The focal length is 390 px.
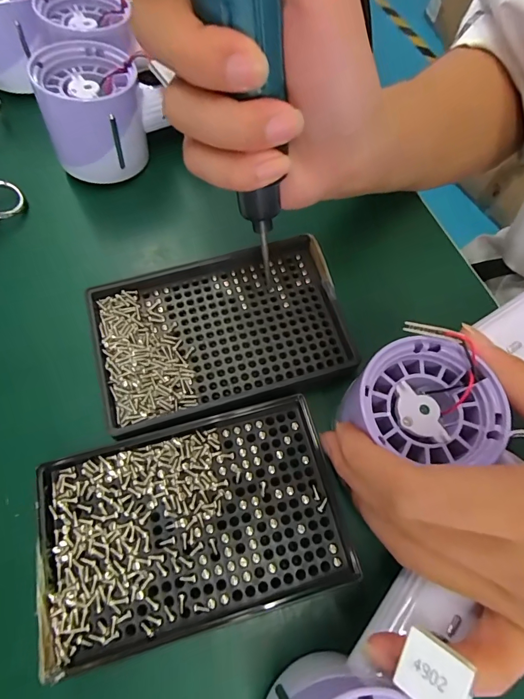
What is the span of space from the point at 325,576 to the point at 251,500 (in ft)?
0.157

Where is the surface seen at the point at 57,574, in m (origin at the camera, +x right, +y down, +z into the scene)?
(-0.092, 0.101, 0.175)

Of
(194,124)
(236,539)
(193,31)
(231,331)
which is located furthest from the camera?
(231,331)

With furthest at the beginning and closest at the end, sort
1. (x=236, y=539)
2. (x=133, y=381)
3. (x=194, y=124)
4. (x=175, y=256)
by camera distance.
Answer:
1. (x=175, y=256)
2. (x=133, y=381)
3. (x=236, y=539)
4. (x=194, y=124)

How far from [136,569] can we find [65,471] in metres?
0.059

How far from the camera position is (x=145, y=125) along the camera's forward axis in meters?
0.276

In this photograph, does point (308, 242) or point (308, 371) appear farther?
point (308, 242)

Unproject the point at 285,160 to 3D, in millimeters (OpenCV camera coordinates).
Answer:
(10, -80, 164)

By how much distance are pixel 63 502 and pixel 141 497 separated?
0.037 meters

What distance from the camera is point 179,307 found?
234mm

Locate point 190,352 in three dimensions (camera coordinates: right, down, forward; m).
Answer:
(-0.041, 0.002, 0.223)

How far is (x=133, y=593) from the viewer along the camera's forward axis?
0.175 metres

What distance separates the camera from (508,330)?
0.649 feet

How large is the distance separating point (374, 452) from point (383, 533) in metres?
0.040

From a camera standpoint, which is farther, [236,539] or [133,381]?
[133,381]

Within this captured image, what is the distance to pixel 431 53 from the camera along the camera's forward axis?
5.172ft

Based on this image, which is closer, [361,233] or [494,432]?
[494,432]

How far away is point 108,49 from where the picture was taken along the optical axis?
258 mm

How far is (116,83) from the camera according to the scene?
254 millimetres

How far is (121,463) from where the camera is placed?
0.644 ft

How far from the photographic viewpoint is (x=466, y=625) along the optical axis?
0.153 meters

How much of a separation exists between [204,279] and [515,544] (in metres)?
0.197

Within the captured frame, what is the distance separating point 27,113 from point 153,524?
34.1 cm
